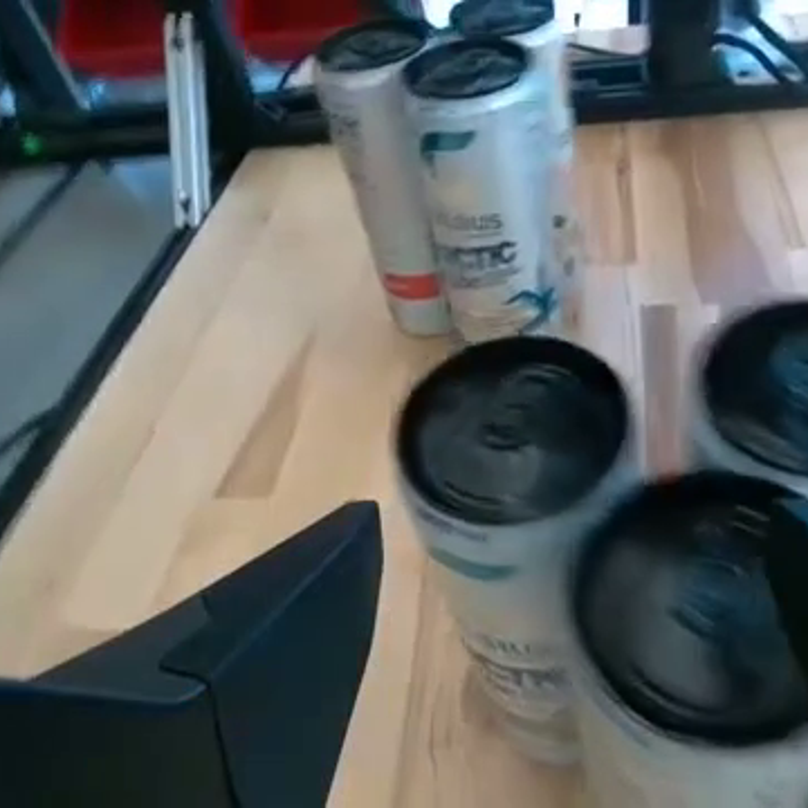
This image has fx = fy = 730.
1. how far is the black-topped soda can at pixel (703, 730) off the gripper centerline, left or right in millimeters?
19 mm right
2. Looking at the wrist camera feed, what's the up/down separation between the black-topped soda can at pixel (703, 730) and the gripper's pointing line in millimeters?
33 mm down
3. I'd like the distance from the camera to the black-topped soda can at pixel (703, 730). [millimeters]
about 115 mm
